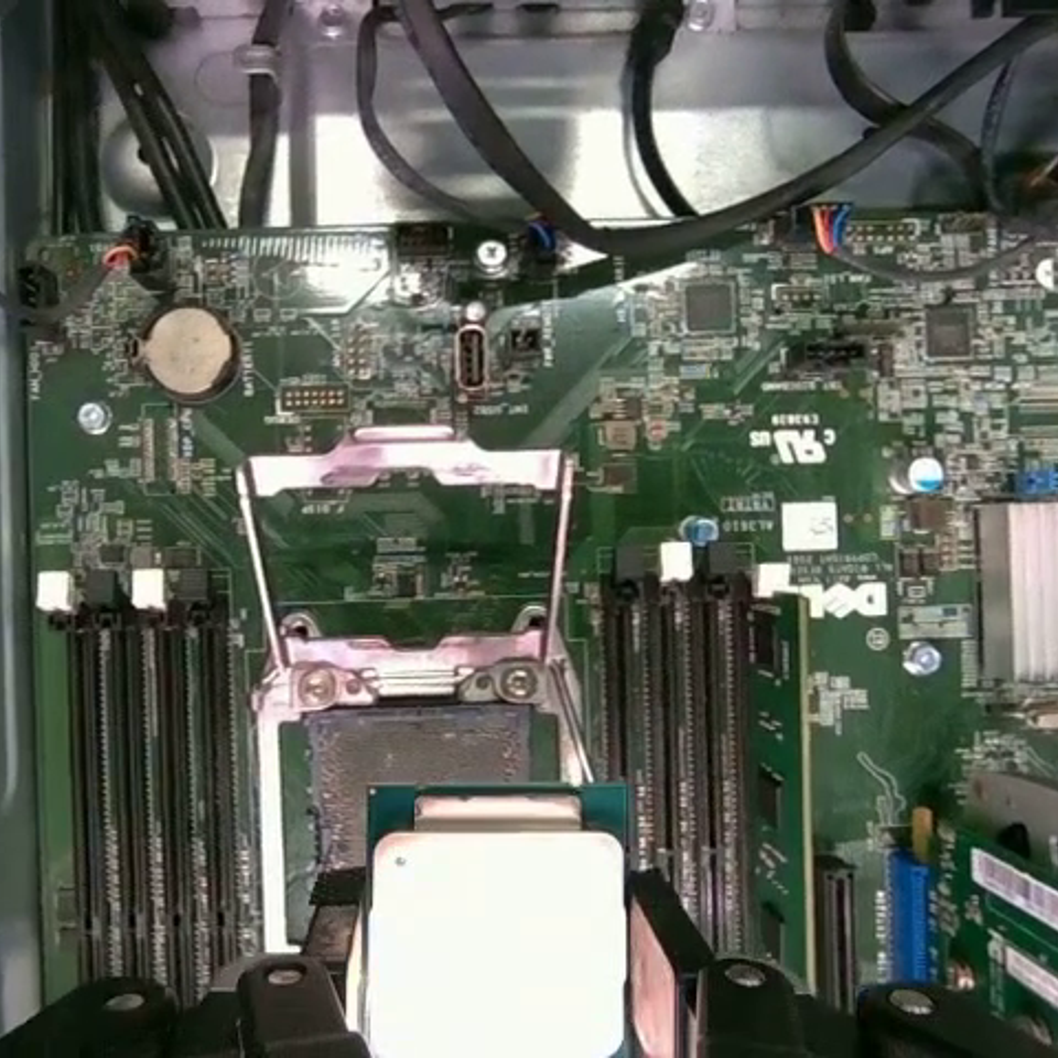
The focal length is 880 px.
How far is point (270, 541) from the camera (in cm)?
20.6
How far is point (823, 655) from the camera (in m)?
0.208
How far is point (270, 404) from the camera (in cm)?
20.7
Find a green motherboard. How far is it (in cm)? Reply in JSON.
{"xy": [726, 549], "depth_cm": 18.9}
